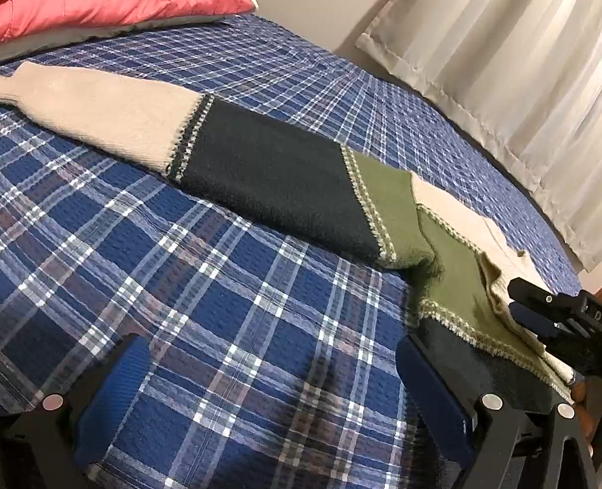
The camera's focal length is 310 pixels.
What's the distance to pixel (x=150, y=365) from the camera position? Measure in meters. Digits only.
0.10

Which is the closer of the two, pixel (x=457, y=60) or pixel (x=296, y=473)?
pixel (x=296, y=473)

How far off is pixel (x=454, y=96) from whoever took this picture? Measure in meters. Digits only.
0.97

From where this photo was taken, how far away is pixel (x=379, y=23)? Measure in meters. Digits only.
0.87

